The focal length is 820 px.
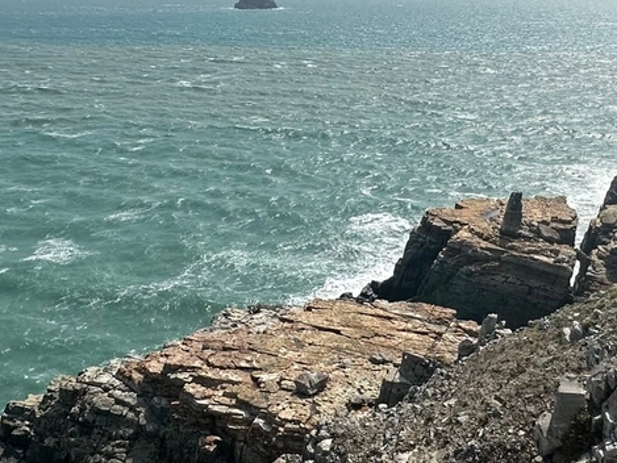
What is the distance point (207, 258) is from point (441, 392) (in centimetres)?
2983

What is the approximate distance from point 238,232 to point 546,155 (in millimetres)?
34353

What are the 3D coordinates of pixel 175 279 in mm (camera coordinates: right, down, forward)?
(-7716, 2731, 46944)

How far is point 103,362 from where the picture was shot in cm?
3840

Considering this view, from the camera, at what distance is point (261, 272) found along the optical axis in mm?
47882

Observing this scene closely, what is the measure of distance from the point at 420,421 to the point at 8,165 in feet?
190

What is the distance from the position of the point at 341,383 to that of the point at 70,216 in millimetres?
34739

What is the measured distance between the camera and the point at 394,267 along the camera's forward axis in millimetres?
47325

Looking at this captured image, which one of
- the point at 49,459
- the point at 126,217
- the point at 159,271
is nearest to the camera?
the point at 49,459

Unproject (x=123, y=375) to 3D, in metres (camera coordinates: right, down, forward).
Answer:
(-6.28, 4.82, 27.49)

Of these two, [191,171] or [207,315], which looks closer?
[207,315]

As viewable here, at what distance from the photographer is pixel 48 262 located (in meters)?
48.9

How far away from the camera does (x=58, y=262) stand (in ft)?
161

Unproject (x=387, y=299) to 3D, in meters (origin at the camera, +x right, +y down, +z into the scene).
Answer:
(3.92, 3.40, 41.95)

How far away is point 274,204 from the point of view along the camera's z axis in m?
60.1

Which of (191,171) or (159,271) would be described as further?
(191,171)

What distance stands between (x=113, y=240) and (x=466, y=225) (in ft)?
77.4

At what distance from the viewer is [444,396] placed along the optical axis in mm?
21483

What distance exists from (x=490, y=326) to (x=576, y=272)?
1748cm

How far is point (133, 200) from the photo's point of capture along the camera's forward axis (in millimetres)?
60401

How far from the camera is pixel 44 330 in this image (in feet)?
134

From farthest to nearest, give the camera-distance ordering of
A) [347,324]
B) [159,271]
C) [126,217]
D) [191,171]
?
[191,171]
[126,217]
[159,271]
[347,324]

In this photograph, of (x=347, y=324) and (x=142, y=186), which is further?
(x=142, y=186)
